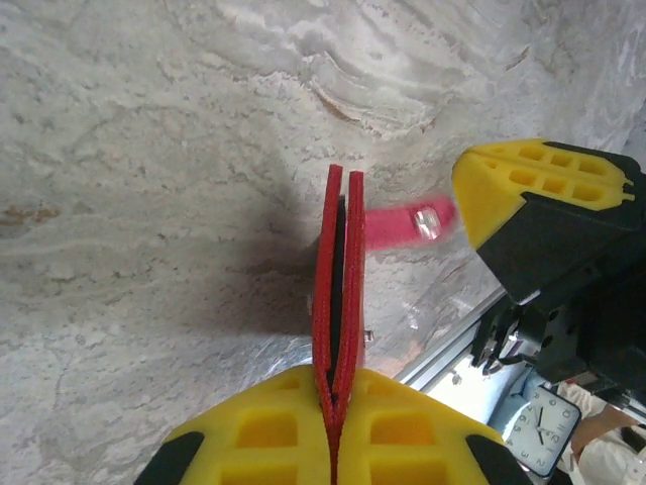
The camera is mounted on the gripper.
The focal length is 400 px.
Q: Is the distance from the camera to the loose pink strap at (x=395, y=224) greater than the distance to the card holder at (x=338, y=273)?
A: Yes
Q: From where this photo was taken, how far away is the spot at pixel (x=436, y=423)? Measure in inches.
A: 2.6
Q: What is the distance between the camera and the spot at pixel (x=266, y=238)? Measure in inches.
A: 5.1
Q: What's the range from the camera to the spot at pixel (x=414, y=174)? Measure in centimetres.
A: 17.8
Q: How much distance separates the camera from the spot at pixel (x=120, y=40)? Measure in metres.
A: 0.077
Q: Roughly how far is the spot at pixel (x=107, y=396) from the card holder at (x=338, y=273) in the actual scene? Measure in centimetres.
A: 7.6
